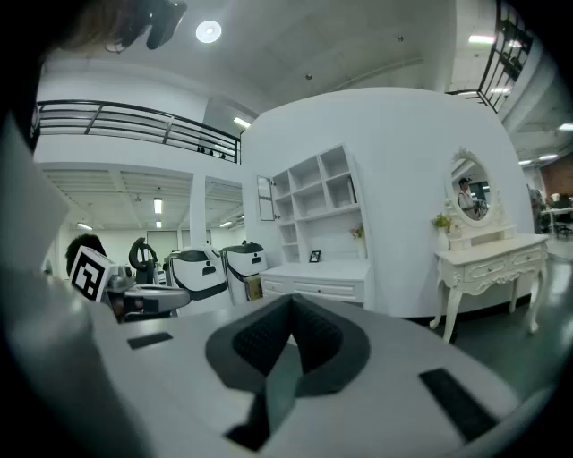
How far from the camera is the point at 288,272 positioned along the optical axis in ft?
4.011

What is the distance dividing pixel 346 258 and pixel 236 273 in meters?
1.356

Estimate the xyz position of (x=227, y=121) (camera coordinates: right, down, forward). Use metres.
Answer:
(-2.347, -3.999, 4.061)

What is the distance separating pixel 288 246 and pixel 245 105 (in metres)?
4.427

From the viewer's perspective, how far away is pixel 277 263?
6.864 feet

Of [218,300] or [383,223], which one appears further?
[218,300]

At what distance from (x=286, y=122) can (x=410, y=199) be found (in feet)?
7.000

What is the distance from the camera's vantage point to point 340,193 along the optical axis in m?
1.417

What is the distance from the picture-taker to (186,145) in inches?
81.23

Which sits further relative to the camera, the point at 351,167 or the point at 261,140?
the point at 261,140

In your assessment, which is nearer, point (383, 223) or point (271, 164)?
point (383, 223)

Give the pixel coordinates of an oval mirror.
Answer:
[470,188]

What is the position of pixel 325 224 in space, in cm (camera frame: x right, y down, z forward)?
(41.5, -3.4, 155.3)

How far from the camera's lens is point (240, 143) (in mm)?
2867

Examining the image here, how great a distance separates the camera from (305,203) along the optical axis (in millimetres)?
1715

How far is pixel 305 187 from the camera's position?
56.45 inches

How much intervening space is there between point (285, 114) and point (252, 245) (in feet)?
7.381

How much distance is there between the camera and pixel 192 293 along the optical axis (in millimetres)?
1105

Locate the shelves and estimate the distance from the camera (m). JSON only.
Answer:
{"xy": [318, 201], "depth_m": 1.603}
